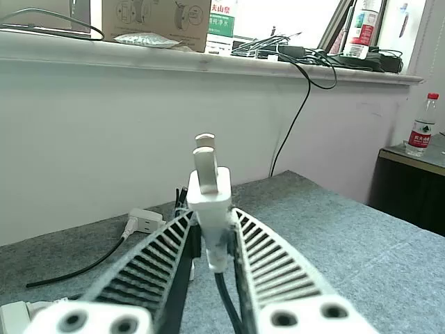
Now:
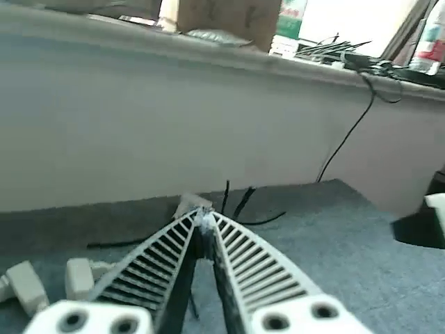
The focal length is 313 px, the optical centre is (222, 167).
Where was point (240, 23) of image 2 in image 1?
[170, 24]
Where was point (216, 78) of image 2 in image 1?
[152, 83]
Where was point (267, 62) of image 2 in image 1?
[201, 62]
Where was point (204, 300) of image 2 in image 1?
hidden
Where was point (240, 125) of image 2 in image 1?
[184, 128]
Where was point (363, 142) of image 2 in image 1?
[308, 131]
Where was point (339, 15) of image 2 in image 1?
[271, 9]
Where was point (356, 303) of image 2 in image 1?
hidden
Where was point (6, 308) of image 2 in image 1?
out of view
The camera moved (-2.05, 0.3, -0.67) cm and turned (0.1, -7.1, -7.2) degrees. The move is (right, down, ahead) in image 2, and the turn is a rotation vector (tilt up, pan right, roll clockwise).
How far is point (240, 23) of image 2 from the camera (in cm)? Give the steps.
In image 1: (170, 24)
Lens distortion: small
Without the rotation = (170, 24) rotated by (-0.1, 7.1, 7.2) degrees = (227, 23)
Disparity in x = 227 - 240 = -13 px
Pixels from centre = 227 - 222 = 5 px
Depth = (focal length * move right - pixels from centre * move ahead) / disparity = (313 * (-2.05) - 5 * (-0.67)) / (-13) = (-641.65 - (-3.35)) / (-13) = -638.3 / (-13) = 49.1 cm
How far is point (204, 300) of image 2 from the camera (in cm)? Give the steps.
In image 1: hidden, so can't triangulate
Depth ~ 35.2 cm
